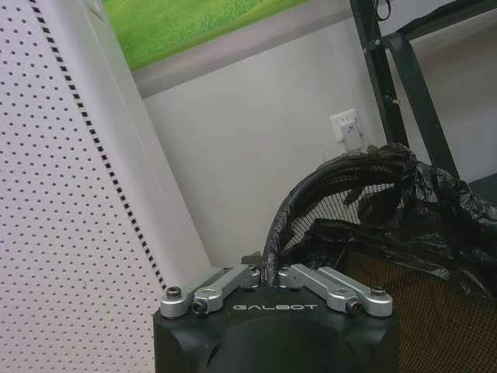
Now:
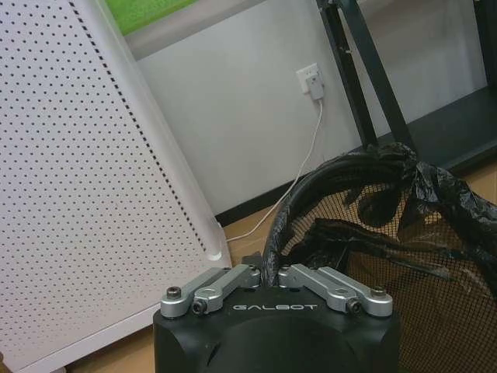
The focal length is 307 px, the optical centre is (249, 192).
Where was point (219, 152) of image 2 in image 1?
[232, 200]
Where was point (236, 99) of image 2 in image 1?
[258, 142]
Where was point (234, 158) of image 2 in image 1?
[250, 209]
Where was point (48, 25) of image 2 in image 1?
[14, 54]
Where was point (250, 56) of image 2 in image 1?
[278, 96]
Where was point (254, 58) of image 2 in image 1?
[282, 99]
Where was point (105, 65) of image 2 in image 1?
[80, 104]
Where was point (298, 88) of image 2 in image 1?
[331, 135]
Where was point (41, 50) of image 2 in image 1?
[3, 84]
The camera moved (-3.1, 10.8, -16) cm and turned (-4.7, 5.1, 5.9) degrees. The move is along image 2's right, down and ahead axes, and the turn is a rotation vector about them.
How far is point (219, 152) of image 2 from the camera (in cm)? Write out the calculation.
Match in image 1: (232, 200)
Lens distortion: small
With the camera's turn undone = (232, 200) rotated by (4.7, -5.1, -5.9) degrees = (204, 178)
Shift in y = 178 - 152 = 26 px
Pixels from centre = 178 - 192 = -14 px
Depth = (focal length * move down - pixels from centre * move ahead) / shift = (307 * 10.8 - (-14) * (-16)) / 26 = (3315.6 - 224) / 26 = 3091.6 / 26 = 118.9 cm
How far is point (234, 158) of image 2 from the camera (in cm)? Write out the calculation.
Match in image 1: (250, 209)
Lens distortion: small
With the camera's turn undone = (250, 209) rotated by (4.7, -5.1, -5.9) degrees = (223, 185)
Shift in y = 185 - 158 = 27 px
Pixels from centre = 185 - 192 = -7 px
Depth = (focal length * move down - pixels from centre * move ahead) / shift = (307 * 10.8 - (-7) * (-16)) / 27 = (3315.6 - 112) / 27 = 3203.6 / 27 = 118.7 cm
